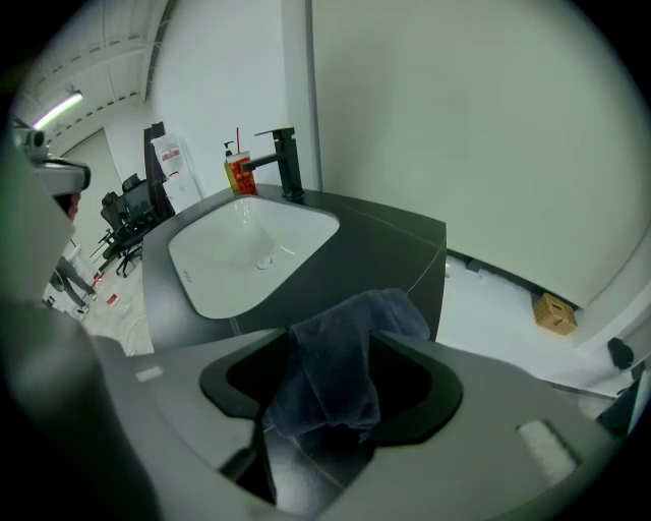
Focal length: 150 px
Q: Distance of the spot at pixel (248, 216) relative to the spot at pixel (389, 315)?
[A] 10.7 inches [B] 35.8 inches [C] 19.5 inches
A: [C] 19.5 inches
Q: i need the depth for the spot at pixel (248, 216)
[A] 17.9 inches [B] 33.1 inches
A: [A] 17.9 inches
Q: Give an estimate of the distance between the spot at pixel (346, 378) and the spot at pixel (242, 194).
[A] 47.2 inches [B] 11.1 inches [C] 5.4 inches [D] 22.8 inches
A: [D] 22.8 inches
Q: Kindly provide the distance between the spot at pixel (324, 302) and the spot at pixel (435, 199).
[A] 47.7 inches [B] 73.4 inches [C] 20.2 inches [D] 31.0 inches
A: [C] 20.2 inches
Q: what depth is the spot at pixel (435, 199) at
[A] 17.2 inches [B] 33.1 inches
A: [A] 17.2 inches
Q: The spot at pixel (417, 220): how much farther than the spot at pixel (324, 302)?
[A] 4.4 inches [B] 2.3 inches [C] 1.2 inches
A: [A] 4.4 inches
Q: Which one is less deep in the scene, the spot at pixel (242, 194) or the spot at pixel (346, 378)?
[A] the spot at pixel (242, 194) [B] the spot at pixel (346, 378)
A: [B] the spot at pixel (346, 378)
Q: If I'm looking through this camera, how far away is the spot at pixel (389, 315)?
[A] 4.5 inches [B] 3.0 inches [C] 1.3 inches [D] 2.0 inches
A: [A] 4.5 inches
